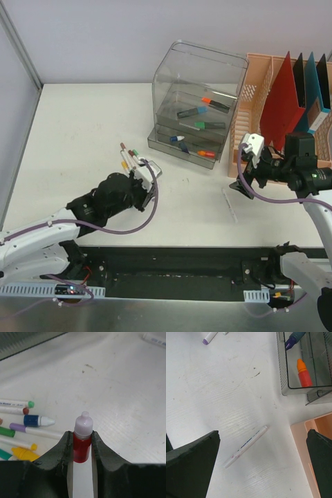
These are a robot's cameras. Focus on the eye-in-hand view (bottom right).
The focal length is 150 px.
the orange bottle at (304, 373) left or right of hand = right
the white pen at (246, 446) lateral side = left
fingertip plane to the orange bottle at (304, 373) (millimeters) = 161
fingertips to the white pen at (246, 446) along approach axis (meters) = 0.073
